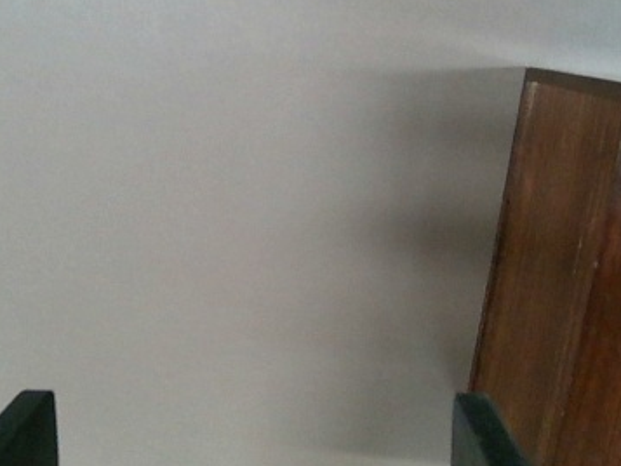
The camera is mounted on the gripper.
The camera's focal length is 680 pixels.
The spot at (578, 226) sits 46 centimeters from the camera.
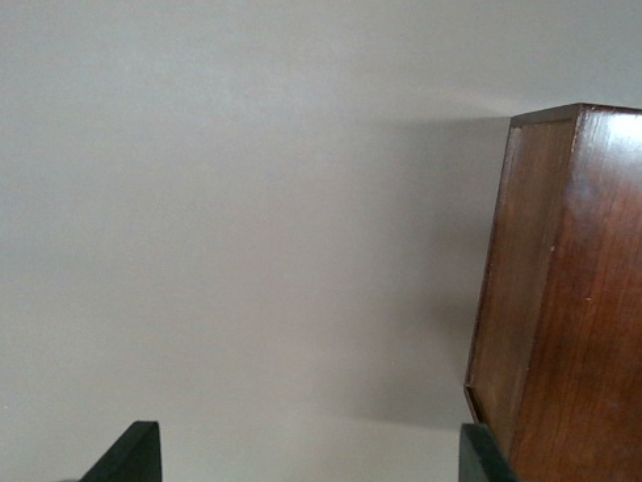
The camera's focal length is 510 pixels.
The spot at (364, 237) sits 63 centimeters from the camera.
